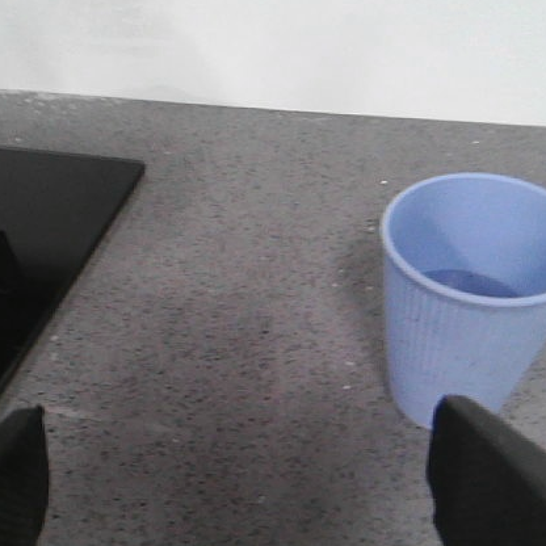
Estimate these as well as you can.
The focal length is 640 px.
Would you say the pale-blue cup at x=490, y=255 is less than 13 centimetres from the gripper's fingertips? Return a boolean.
False
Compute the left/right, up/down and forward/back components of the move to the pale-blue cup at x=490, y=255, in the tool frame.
Right 11.1 centimetres, down 2.2 centimetres, forward 17.0 centimetres
